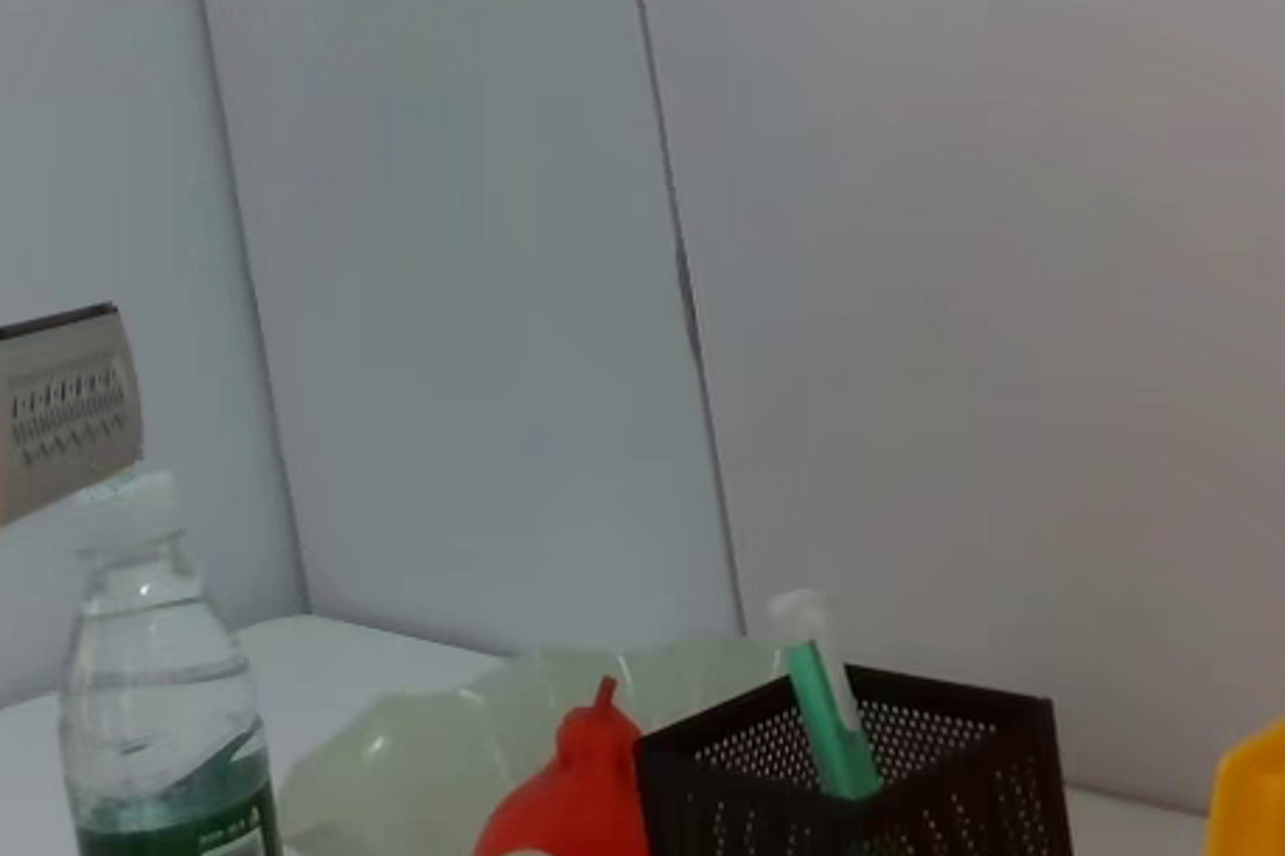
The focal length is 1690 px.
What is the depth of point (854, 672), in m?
0.447
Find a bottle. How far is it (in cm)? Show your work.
Position in the image: (161, 742)
Endpoints: (61, 711), (250, 683)
Apparent size = sqrt((250 - 61)**2 + (711 - 683)**2) = 191 px
Physical size ~ 5.5 cm
Depth = focal length * physical size / apparent size = 1690 * 5.5 / 191 = 48.7 cm
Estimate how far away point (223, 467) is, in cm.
104.8
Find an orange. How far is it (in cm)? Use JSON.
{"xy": [568, 812], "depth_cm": 52.0}
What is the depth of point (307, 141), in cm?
97.4
